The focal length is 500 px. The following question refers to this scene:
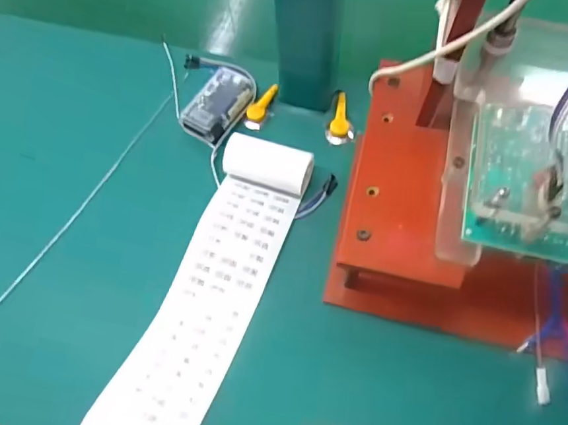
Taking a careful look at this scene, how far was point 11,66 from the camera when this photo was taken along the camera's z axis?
1.085 metres

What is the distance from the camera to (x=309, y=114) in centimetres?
43.9

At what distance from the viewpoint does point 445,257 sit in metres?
0.270

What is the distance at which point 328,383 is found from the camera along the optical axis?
1.168ft

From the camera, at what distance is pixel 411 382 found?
35.4cm

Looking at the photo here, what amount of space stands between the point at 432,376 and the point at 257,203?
0.596 ft

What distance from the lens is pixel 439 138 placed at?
0.312 metres

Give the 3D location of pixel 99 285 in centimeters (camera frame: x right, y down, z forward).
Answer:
(-16.1, 6.3, 43.2)

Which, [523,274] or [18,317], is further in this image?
[18,317]

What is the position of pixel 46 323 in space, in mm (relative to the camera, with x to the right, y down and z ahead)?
(-188, 88, 394)

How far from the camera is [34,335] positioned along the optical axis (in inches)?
15.22

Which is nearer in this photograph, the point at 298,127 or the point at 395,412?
the point at 395,412

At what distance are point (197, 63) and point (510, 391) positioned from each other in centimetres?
37.4

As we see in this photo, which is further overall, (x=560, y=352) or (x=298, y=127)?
(x=298, y=127)

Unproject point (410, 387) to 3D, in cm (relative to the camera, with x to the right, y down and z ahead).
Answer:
(9.0, 12.5, 35.3)

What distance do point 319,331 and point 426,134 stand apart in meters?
0.158

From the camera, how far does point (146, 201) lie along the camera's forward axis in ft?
1.521

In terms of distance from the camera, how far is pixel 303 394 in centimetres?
35.2

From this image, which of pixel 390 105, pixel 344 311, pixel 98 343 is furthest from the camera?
pixel 98 343

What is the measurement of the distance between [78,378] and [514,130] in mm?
374

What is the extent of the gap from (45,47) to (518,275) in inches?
43.23

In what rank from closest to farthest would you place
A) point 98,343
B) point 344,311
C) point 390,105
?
point 390,105
point 344,311
point 98,343

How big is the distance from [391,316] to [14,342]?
283 millimetres
